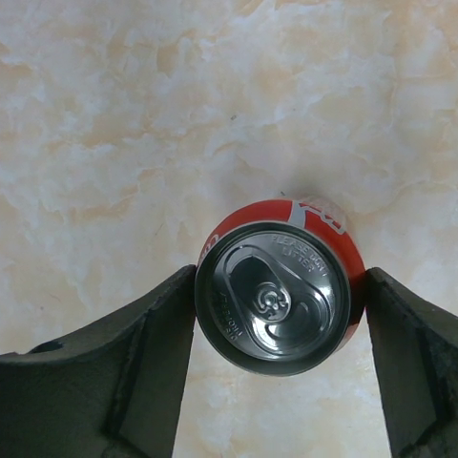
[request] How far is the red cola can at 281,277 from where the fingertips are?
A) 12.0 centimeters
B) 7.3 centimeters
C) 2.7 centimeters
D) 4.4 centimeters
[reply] C) 2.7 centimeters
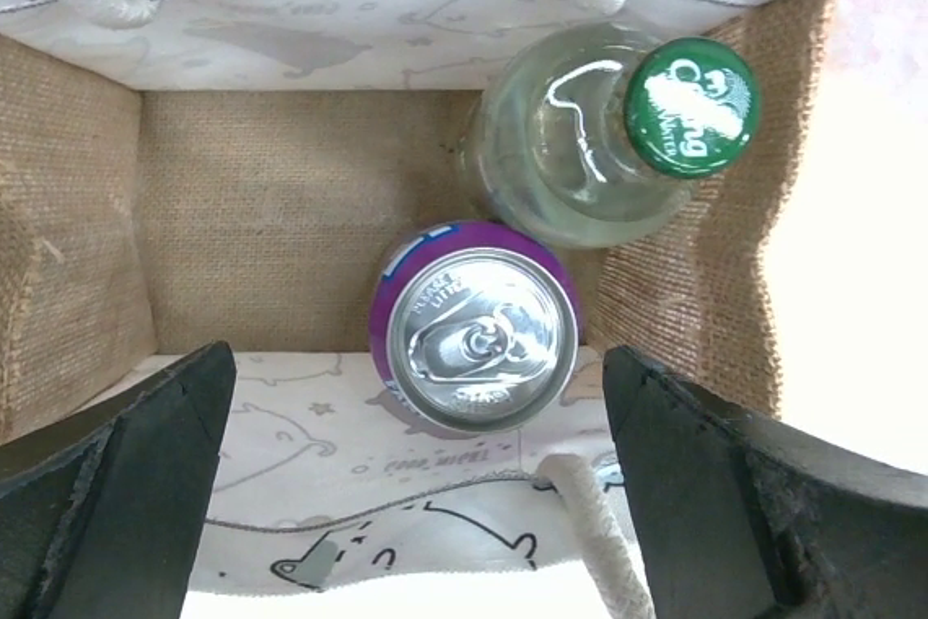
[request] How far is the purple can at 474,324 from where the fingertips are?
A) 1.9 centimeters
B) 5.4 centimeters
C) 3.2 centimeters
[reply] C) 3.2 centimeters
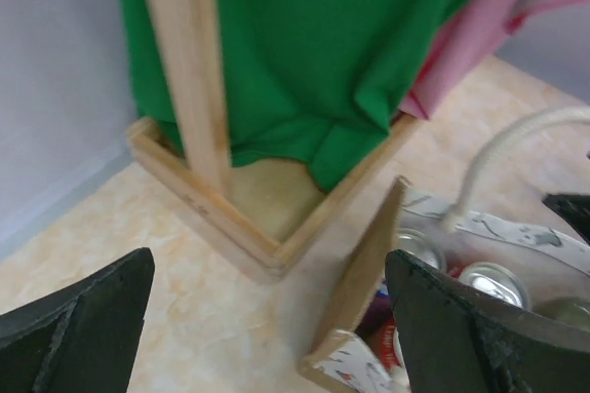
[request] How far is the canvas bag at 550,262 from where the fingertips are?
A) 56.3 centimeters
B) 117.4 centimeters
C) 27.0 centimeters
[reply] C) 27.0 centimeters
